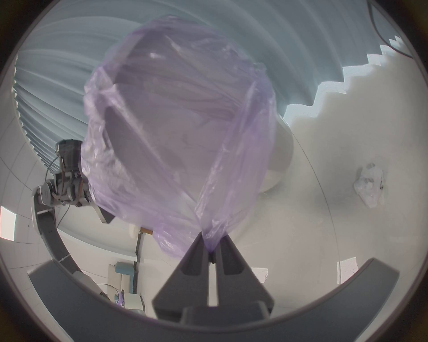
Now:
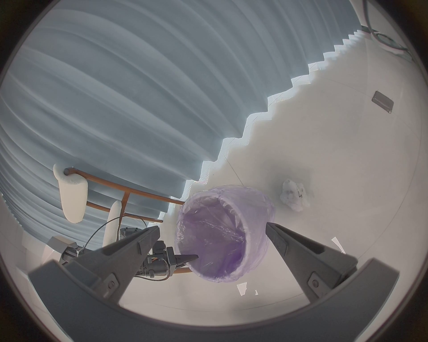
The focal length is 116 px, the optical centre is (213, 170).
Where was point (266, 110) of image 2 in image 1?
[340, 81]
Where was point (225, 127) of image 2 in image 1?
[294, 89]
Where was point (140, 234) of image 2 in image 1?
on the gripper
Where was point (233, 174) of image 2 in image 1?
[297, 147]
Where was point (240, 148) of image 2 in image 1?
[308, 118]
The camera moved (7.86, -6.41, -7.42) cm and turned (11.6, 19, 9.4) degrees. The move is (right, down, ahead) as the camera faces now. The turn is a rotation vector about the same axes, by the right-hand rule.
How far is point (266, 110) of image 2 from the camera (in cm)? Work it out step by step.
In image 1: (340, 81)
Lens distortion: too large to triangulate
Estimated depth ≈ 54.9 cm
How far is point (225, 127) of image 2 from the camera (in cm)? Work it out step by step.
In image 1: (294, 89)
Lens distortion: too large to triangulate
Estimated depth ≈ 58.6 cm
